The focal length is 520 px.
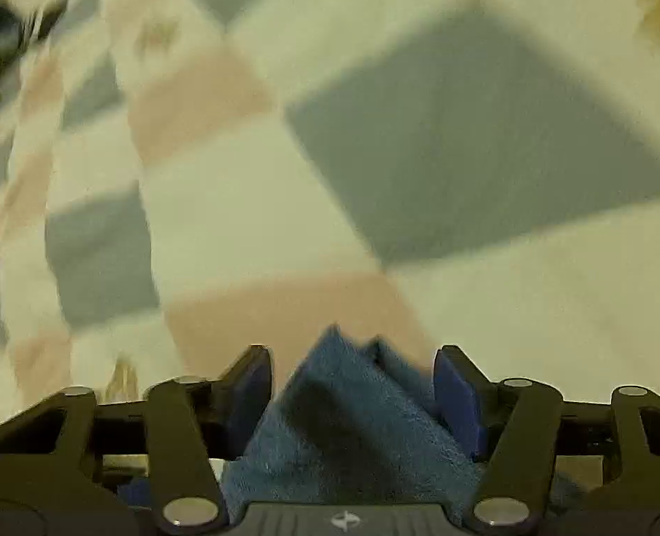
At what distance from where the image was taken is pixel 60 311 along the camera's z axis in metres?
0.385

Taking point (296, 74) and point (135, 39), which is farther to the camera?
point (135, 39)

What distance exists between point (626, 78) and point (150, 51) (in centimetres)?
43.1

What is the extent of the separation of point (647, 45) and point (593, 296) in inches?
4.14

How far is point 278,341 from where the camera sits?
245 mm

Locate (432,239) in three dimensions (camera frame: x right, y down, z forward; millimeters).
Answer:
(42, -12, 213)

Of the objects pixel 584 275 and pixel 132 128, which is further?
pixel 132 128

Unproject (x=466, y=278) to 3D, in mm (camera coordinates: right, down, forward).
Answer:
(53, 4, 199)

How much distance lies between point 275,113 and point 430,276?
0.153m

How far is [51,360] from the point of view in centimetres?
37.6

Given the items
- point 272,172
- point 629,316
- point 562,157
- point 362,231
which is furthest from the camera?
point 272,172

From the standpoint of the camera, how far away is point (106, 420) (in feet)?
0.282

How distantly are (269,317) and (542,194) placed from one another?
13.9cm

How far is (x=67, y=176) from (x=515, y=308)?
44.4 cm

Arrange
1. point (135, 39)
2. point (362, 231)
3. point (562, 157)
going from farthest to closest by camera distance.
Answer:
point (135, 39), point (362, 231), point (562, 157)

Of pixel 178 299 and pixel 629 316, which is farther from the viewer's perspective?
pixel 178 299

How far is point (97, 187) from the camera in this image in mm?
418

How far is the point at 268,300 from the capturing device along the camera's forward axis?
0.843 ft

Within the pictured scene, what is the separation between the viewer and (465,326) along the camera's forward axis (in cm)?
19.3

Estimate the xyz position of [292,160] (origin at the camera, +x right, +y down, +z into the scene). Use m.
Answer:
(-0.021, -0.058, 0.280)

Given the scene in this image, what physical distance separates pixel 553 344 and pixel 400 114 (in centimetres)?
13.1

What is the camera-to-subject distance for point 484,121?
21.2 centimetres

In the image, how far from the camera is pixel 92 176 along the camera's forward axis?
43.3cm
